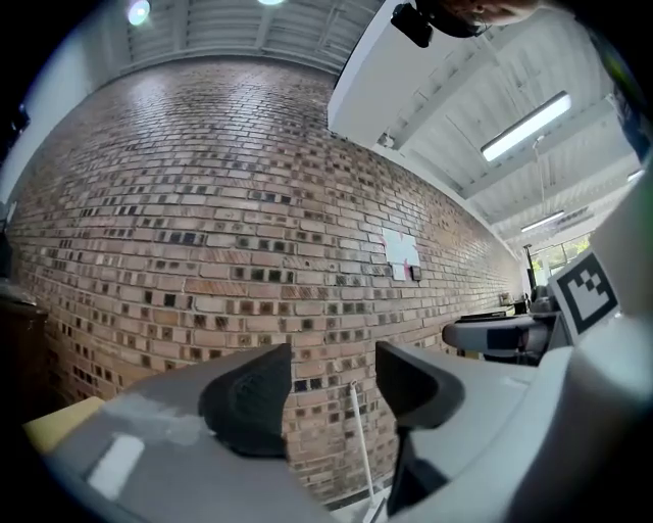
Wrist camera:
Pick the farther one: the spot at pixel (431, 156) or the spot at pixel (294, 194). The spot at pixel (431, 156)
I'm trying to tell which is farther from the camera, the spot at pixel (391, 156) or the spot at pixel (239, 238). The spot at pixel (391, 156)
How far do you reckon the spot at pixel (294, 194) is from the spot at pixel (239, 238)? 337 millimeters
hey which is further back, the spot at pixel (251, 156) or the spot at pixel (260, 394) The spot at pixel (251, 156)
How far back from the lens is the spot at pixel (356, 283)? 702 millimeters
